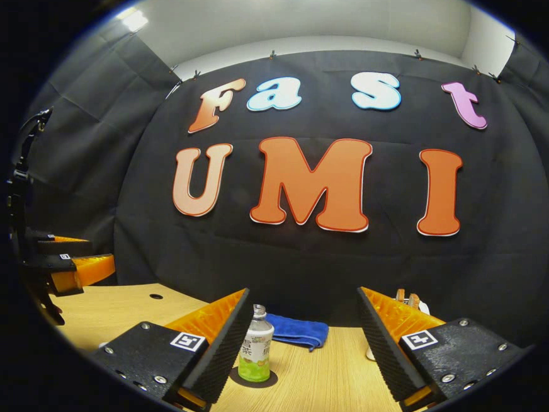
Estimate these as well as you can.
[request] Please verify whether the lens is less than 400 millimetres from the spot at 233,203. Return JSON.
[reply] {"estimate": false}
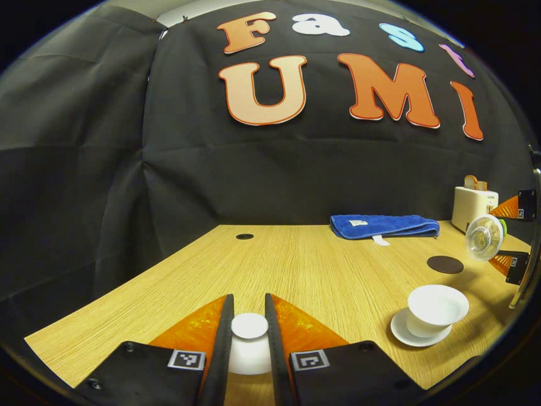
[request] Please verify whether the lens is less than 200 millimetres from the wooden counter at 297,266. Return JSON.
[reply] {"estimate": false}
